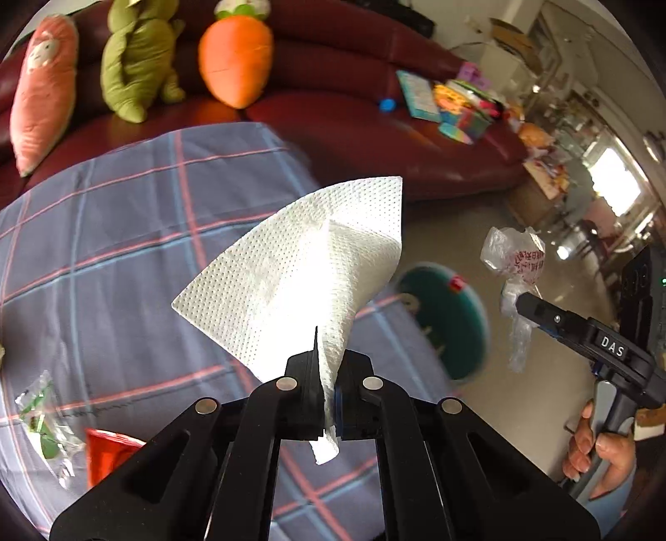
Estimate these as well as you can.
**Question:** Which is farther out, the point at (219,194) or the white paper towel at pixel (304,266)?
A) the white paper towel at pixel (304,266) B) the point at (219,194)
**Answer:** B

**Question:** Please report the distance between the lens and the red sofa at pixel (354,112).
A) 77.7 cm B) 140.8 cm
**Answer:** A

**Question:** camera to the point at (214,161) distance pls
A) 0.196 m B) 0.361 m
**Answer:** B

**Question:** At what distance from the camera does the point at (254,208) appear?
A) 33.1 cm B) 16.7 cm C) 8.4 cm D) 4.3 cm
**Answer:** A

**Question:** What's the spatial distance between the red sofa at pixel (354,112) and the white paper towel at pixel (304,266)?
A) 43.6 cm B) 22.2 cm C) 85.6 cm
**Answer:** C

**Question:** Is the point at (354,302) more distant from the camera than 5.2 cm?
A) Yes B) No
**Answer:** A

